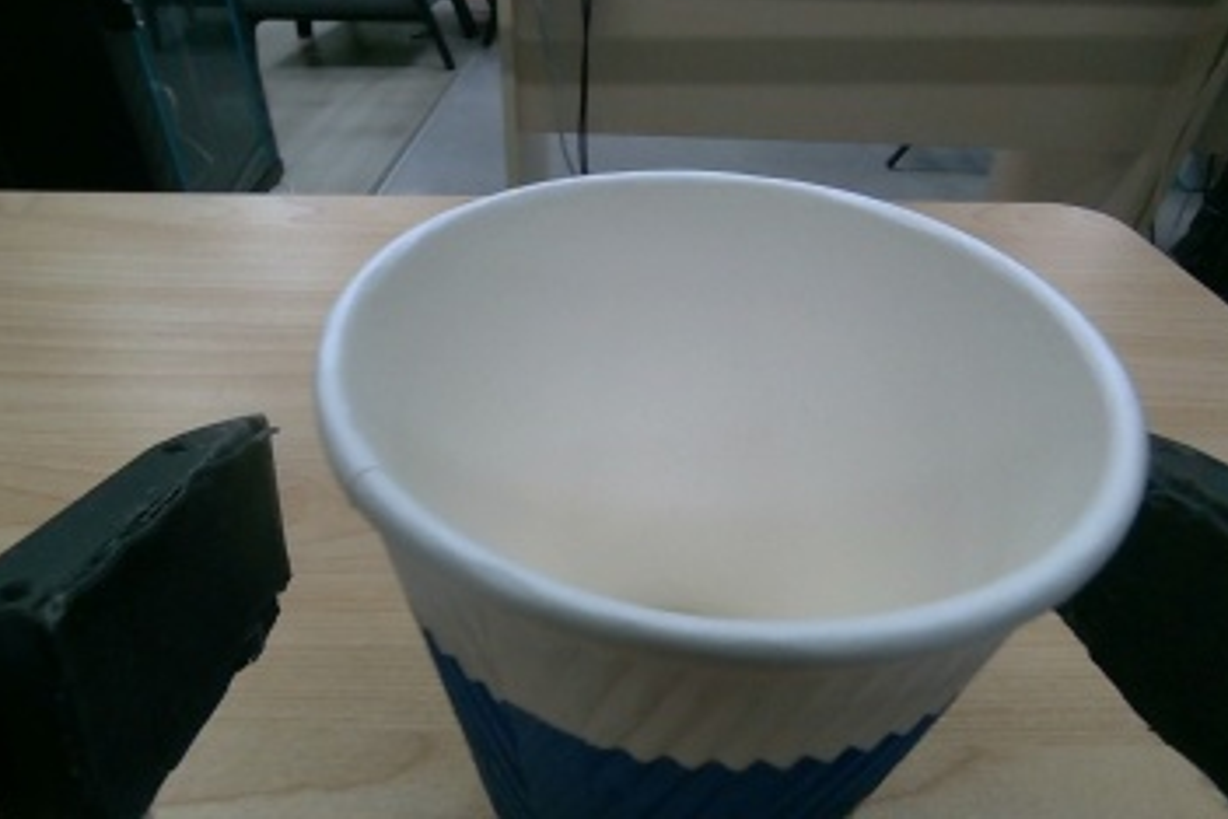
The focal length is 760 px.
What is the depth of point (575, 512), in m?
0.123
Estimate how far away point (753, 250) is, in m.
0.111
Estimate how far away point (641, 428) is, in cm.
12.2
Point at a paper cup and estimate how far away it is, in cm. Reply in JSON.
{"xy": [729, 558], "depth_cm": 13.0}
